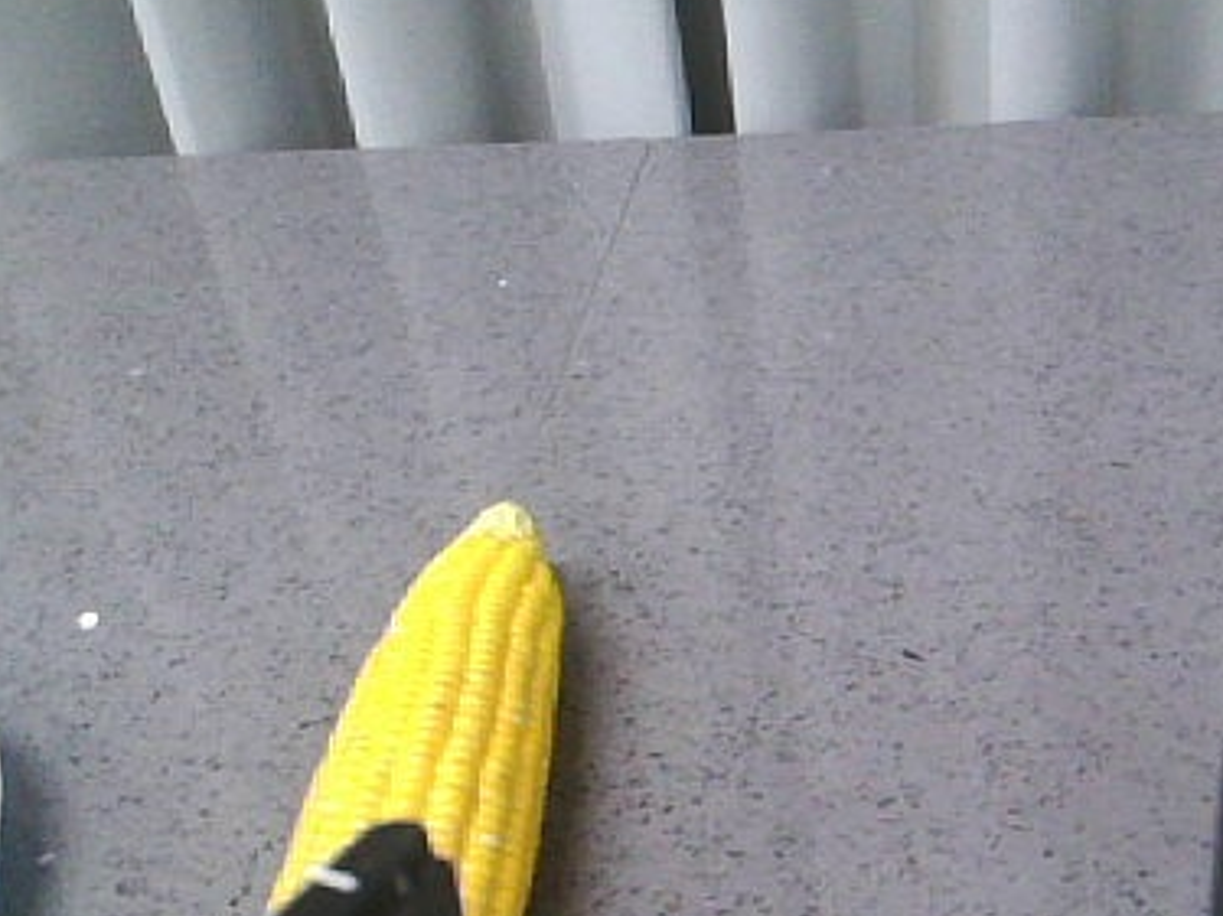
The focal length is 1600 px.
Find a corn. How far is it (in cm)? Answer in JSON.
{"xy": [438, 748], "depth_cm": 33.4}
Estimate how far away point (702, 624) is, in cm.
43.7
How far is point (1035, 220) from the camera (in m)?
0.628
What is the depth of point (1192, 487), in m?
0.474
